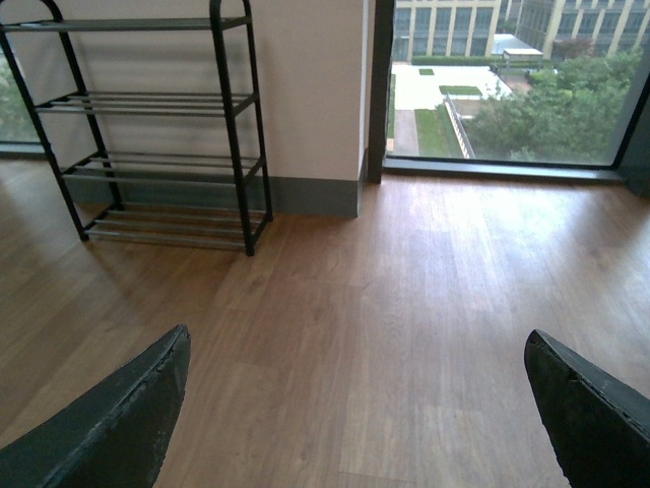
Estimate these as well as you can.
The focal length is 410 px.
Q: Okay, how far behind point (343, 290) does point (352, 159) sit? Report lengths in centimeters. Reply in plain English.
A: Looks like 24.0 centimetres.
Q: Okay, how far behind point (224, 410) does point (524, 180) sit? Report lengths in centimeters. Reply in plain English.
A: Looks like 85.5 centimetres.
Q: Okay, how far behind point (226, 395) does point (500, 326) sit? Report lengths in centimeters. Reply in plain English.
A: Looks like 14.0 centimetres.
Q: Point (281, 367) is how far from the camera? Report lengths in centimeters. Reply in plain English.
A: Estimated at 74.3 centimetres.
